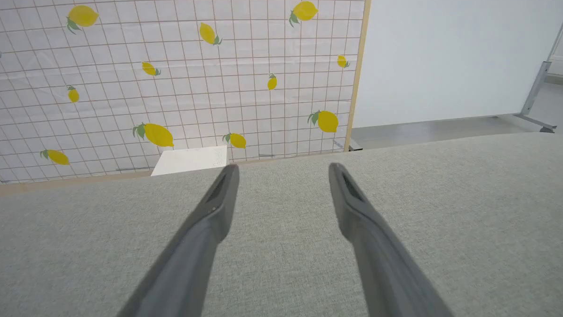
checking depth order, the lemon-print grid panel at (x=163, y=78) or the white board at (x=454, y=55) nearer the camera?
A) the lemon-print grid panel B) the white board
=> A)
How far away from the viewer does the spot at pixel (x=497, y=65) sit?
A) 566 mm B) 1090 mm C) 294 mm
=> B)
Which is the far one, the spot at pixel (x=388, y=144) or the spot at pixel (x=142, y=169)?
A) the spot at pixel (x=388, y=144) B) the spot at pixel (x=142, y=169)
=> A)
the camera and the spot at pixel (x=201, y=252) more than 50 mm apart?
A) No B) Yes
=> B)
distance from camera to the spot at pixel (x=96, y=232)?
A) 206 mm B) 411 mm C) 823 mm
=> A)
